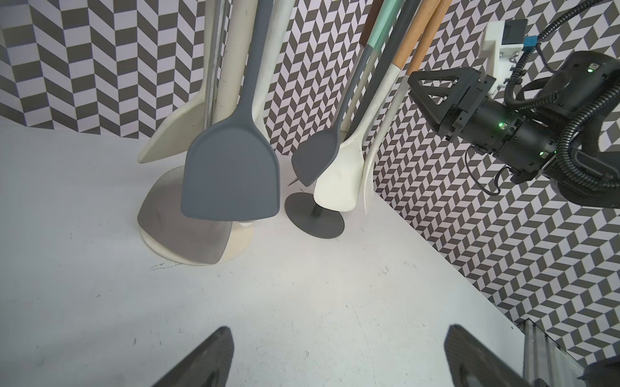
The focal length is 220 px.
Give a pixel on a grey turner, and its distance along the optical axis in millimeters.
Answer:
(232,167), 215 millimeters

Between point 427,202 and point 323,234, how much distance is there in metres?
0.421

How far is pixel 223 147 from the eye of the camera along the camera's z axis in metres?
0.205

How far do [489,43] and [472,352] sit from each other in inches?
14.22

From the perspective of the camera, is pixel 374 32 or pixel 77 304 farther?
pixel 374 32

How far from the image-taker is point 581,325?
488 mm

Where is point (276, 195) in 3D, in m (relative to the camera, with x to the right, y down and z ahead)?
(-0.059, -0.012, 0.251)

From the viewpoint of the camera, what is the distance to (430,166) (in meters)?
0.676

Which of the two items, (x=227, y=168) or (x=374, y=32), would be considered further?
(x=374, y=32)

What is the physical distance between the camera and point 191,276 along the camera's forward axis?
261 millimetres

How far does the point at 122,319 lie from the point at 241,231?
0.167m

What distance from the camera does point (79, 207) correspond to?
263 millimetres

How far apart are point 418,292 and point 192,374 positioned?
17.42 inches

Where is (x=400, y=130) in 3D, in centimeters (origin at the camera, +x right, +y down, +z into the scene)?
(24.3, -24.2, 72.7)

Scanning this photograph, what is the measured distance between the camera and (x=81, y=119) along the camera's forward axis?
1.143ft

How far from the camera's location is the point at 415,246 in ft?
1.871

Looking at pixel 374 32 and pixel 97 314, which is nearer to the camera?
pixel 97 314

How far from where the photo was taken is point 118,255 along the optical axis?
24.3 centimetres
